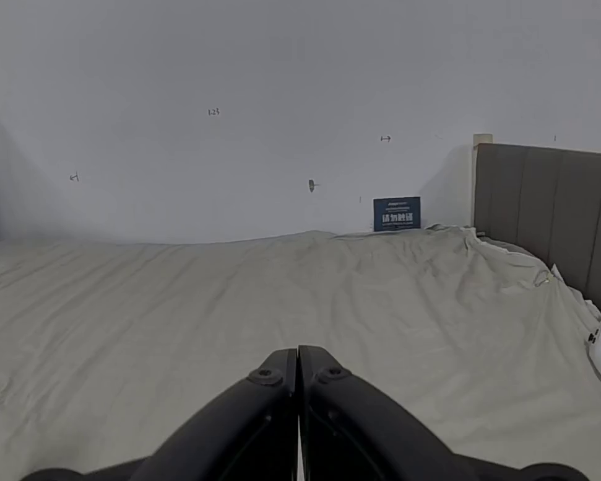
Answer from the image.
Operator: Is the spot at pixel (501, 205) less than 480 millimetres out from the lens?
Robot: no
Operator: Give me the depth of the spot at pixel (580, 105). Report lengths in mm.
Robot: 1104
Operator: How far away from the viewer does the spot at pixel (559, 10) sit (mm)?
Robot: 990
Operator: Let me know the depth of the spot at pixel (51, 165). Report lengths in mm.
Robot: 1250
Operator: Depth estimate for the spot at pixel (25, 400), please. Report lengths in mm.
Robot: 407
Operator: Compared with the spot at pixel (20, 209), is the spot at pixel (507, 19) farther from the camera?
Robot: no
Operator: Please give distance of the spot at pixel (580, 105) from the spot at pixel (25, 400). Report lengths in mm.
Robot: 1932
